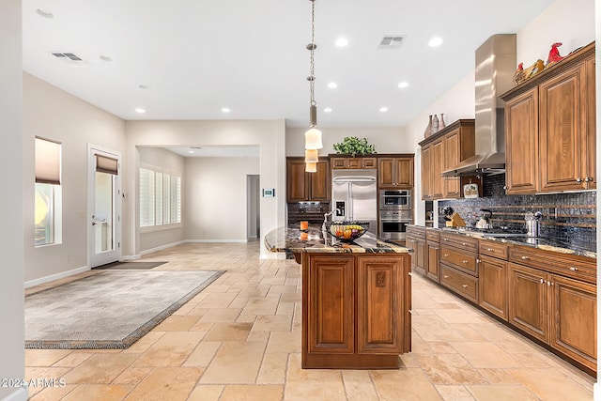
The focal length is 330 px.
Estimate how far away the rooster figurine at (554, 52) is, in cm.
288.8
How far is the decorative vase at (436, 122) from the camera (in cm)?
547.7
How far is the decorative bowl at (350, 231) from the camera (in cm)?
262.3
